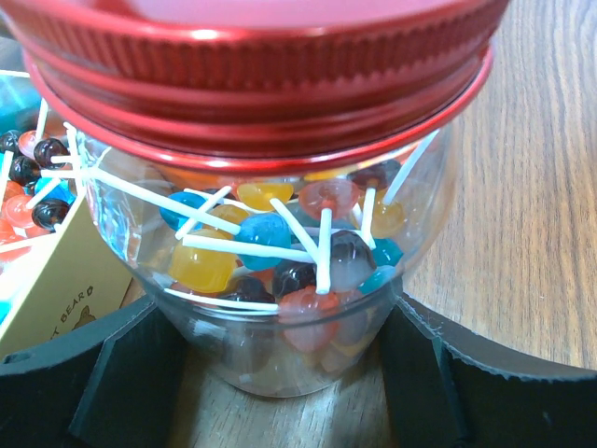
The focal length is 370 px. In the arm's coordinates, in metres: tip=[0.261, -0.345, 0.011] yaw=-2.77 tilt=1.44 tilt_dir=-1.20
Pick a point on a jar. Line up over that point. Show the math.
Jar: pixel (268, 176)
Where the gripper would land: (285, 293)
Gap right in the picture ≈ 0.005 m (as if seen from straight overhead; perspective puts the point's pixel left of the landing spot)
Gap up in the picture ≈ -0.028 m (as if seen from straight overhead; perspective puts the point's pixel above the landing spot)
Picture right, in the arm's axes = (cos(yaw), sin(yaw)) = (cos(-2.77), sin(-2.77)) = (-0.932, -0.363)
Picture up, in the arm's axes = (-sin(yaw), cos(yaw)) = (0.363, -0.932)
Move = gap right × picture right + gap up × picture up = 0.005 × (-0.932, -0.363) + (-0.028) × (0.363, -0.932) = (-0.015, 0.024) m
Goal = tip + move = (0.261, -0.345) + (-0.015, 0.024) = (0.246, -0.321) m
Length of the move = √((-0.015)² + 0.024²) = 0.028 m
Lined up already (within 0.02 m)? 0.028 ≥ 0.02, so no
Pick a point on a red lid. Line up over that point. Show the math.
Red lid: pixel (208, 78)
Where the gripper would land: (285, 293)
Gap right in the picture ≈ -0.001 m
Gap up in the picture ≈ -0.025 m (as if seen from straight overhead; perspective puts the point's pixel above the landing spot)
Picture right, in the arm's axes = (cos(yaw), sin(yaw)) = (cos(-2.77), sin(-2.77)) = (-0.932, -0.363)
Picture up, in the arm's axes = (-sin(yaw), cos(yaw)) = (0.363, -0.932)
Move = gap right × picture right + gap up × picture up = -0.001 × (-0.932, -0.363) + (-0.025) × (0.363, -0.932) = (-0.008, 0.024) m
Goal = tip + move = (0.261, -0.345) + (-0.008, 0.024) = (0.253, -0.321) m
Length of the move = √((-0.008)² + 0.024²) = 0.025 m
Lined up already (within 0.02 m)? 0.025 ≥ 0.02, so no
